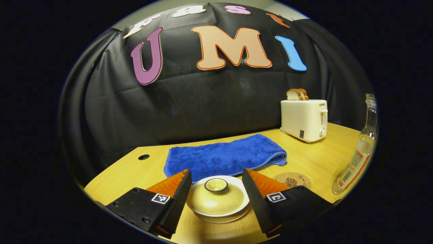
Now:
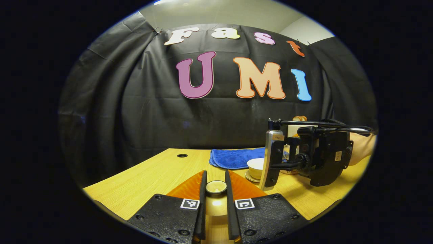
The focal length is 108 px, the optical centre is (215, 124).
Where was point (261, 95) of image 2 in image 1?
[236, 63]
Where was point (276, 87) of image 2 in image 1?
[256, 53]
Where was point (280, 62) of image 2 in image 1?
[260, 29]
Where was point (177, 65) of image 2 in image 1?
[131, 53]
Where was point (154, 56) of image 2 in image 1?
[113, 52]
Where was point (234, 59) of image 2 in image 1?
[192, 29]
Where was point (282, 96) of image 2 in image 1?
[268, 64]
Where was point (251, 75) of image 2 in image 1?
[218, 42]
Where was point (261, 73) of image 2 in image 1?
[233, 39]
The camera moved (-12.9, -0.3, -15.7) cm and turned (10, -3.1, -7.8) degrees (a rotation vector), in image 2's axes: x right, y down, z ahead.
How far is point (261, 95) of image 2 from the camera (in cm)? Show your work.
Match in image 1: (236, 63)
Lens distortion: too large to triangulate
Depth ≈ 56.1 cm
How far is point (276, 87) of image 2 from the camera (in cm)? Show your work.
Match in image 1: (256, 53)
Lens distortion: too large to triangulate
Depth ≈ 55.5 cm
